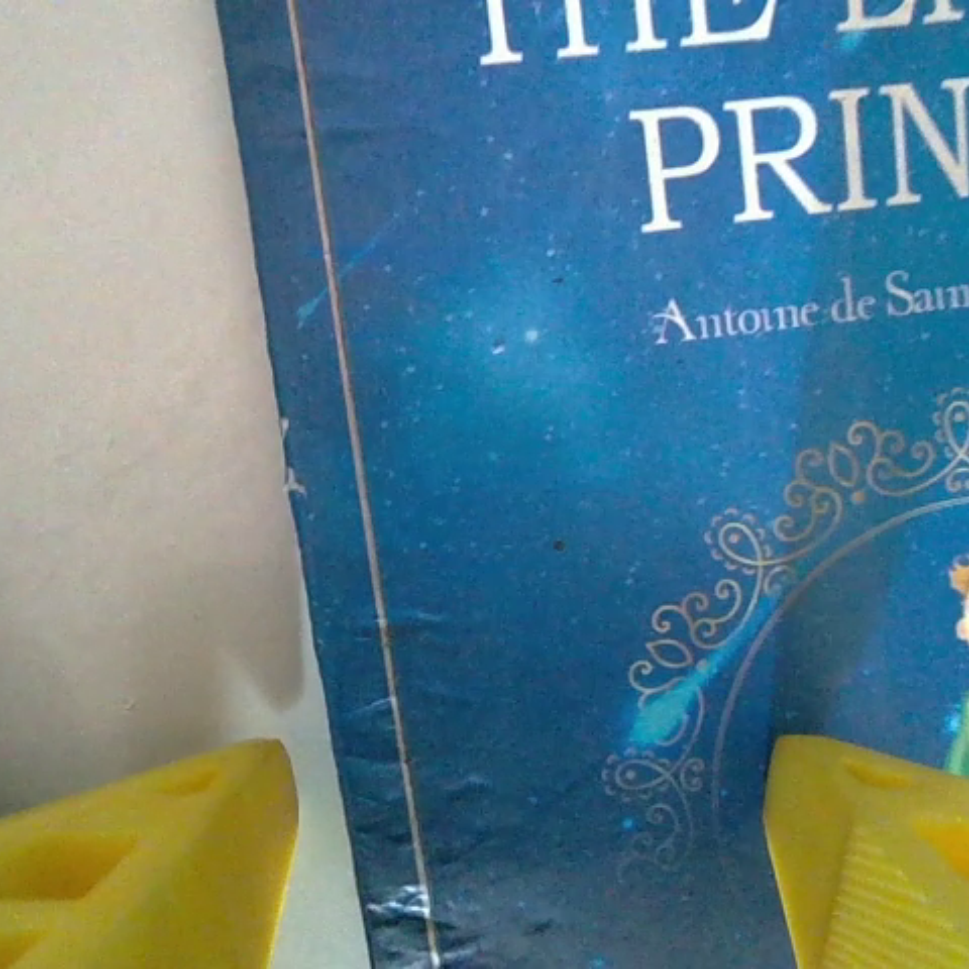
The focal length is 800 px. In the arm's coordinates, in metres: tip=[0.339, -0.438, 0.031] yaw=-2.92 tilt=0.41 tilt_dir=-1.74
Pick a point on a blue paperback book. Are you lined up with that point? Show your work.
Blue paperback book: at (719, 505)
Spot straight below the gripper: (531, 778)
Offset right in the image ≈ 0.023 m
Offset up in the image ≈ 0.032 m
Image right, in the arm's axes = (cos(yaw), sin(yaw)) = (cos(-2.92), sin(-2.92)) = (-0.976, -0.220)
Image up, in the arm's axes = (-sin(yaw), cos(yaw)) = (0.220, -0.976)
Move = offset right * image right + offset up * image up = 0.023 * (-0.976, -0.220) + 0.032 * (0.220, -0.976) = (-0.015, -0.036) m
Target = tip + move = (0.339, -0.438) + (-0.015, -0.036) = (0.324, -0.474) m
Distance to move = sqrt((-0.015)^2 + (-0.036)^2) = 0.039 m
Lined up (within 0.02 m)? 0.039 >= 0.02, so no
